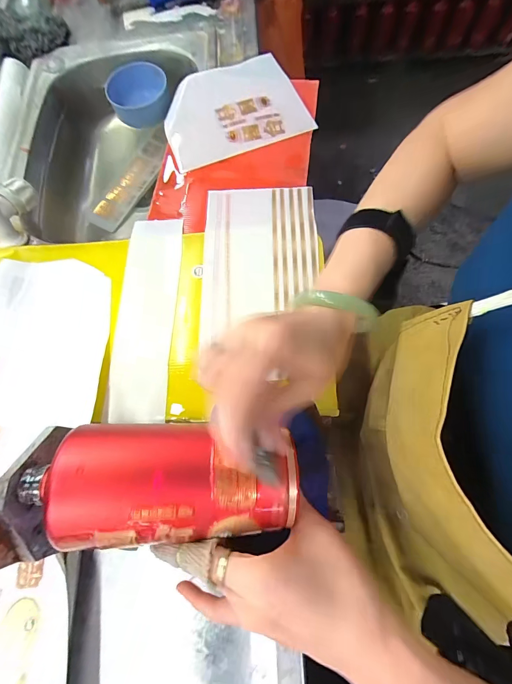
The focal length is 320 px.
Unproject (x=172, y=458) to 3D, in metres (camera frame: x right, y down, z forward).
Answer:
(-0.060, 0.083, 0.232)

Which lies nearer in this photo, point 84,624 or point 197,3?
point 84,624

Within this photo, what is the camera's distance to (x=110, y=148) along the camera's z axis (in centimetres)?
68.1

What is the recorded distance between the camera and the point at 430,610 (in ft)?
0.846

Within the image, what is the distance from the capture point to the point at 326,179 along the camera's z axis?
1383 millimetres

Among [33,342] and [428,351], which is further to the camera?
[33,342]

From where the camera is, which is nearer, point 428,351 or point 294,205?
point 428,351

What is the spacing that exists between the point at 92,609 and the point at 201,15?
0.956m

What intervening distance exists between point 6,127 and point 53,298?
0.338 meters

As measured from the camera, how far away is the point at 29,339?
40.8cm

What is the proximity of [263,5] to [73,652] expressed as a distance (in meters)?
1.131

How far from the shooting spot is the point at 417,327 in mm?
234

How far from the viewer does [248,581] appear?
0.667ft

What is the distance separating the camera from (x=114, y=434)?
245 mm

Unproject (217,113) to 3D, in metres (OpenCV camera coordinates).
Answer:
(-0.062, -0.367, 0.517)

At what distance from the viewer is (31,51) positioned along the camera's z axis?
0.602 m

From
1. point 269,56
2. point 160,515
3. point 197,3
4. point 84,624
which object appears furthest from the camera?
point 197,3

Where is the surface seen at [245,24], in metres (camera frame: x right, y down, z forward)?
(-0.021, -0.599, 0.609)

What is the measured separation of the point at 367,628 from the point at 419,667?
0.034m

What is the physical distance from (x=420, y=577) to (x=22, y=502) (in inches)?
14.80

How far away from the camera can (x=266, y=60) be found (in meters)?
0.547

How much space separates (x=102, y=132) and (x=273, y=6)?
0.511 meters

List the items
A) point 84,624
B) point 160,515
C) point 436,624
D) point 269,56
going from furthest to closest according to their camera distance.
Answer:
point 269,56 → point 84,624 → point 436,624 → point 160,515
